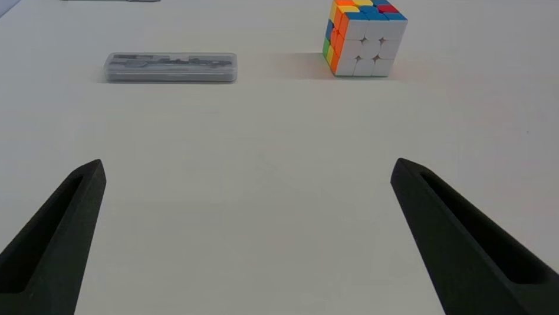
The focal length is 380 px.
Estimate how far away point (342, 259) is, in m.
0.212
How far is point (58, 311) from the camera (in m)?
0.082
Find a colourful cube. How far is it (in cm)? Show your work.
Location: (367, 22)
Endpoints: (325, 37), (401, 38)
Size in the image = √((401 − 325)² + (38 − 37)²) = 76 px
Physical size ≈ 7.2 cm
Depth = focal length × physical size / size in the image = 380 × 7.2 / 76 = 36.0 cm
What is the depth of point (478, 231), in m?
0.087
